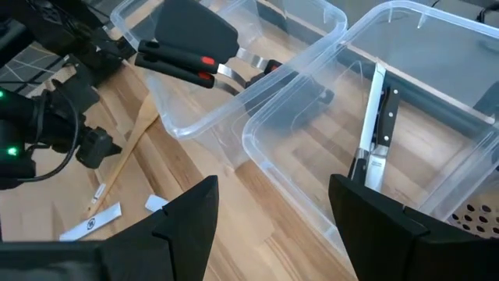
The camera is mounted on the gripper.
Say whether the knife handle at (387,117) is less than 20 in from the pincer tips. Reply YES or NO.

YES

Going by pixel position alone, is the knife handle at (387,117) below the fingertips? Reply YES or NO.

NO

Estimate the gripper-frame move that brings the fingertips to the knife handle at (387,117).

7.0 in right / 1.5 in down / 9.7 in forward

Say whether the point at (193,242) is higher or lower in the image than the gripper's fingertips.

lower

